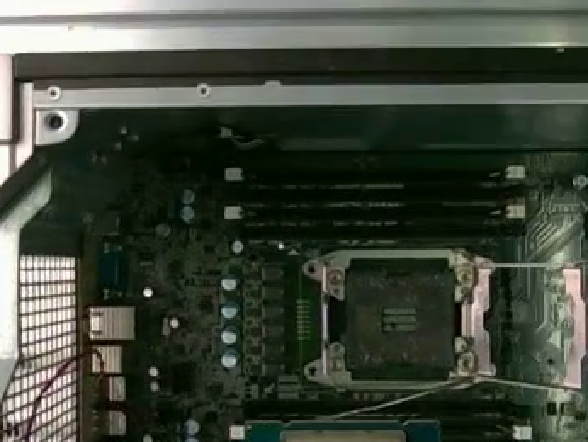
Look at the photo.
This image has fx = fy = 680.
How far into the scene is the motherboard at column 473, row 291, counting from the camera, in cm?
~35.8 centimetres
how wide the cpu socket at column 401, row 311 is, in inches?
~3.4 inches
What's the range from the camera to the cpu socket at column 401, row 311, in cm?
~36.4 centimetres
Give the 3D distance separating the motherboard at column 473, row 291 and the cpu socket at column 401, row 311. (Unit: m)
~0.039 metres
